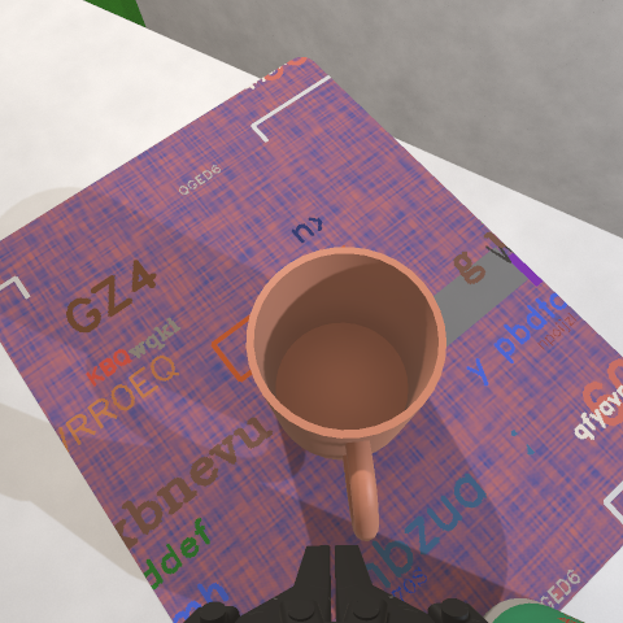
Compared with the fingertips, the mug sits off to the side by 1.0 cm right.
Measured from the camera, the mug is 29.1 cm away.
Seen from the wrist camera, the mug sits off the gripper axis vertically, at 0.7 cm up.
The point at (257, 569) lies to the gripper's left.
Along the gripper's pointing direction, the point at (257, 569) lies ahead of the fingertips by 13.2 cm.
